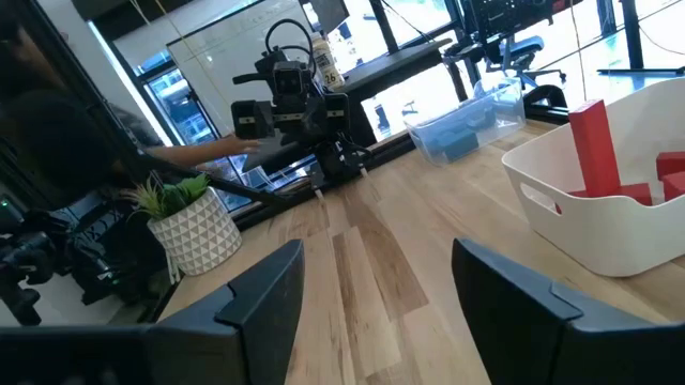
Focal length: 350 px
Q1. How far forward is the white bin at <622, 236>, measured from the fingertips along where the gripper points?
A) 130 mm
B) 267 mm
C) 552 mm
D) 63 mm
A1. A)

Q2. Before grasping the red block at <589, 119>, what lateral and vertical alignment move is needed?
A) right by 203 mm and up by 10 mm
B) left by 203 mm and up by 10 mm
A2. A)

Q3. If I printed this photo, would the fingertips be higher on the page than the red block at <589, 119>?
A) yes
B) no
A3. B)

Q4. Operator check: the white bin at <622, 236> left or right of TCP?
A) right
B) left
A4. A)

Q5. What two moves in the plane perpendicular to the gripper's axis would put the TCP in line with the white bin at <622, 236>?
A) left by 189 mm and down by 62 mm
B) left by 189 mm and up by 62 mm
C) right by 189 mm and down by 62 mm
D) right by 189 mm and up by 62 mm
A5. C)

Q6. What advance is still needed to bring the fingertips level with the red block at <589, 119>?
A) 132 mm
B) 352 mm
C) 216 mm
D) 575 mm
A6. C)

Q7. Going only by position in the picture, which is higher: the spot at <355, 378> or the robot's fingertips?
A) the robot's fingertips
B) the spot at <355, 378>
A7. A)

